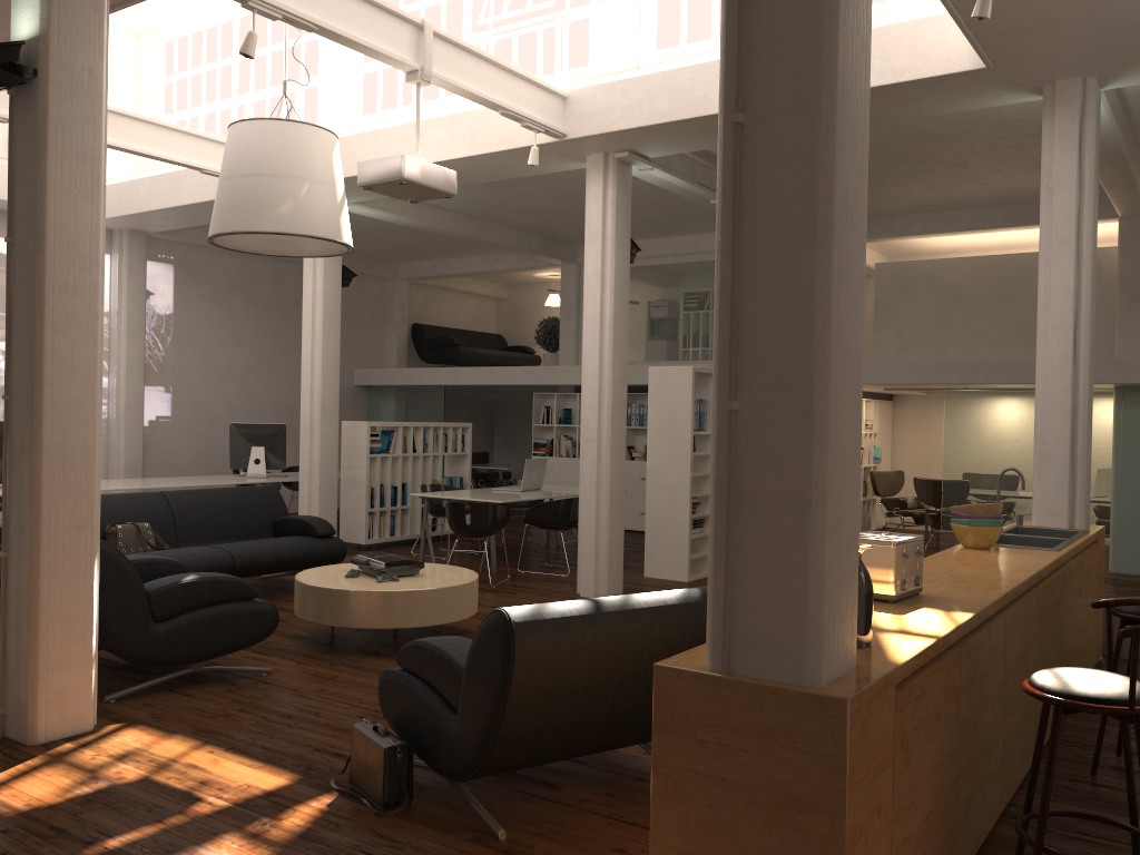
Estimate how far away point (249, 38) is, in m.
7.195
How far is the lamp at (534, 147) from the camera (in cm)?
1018.5
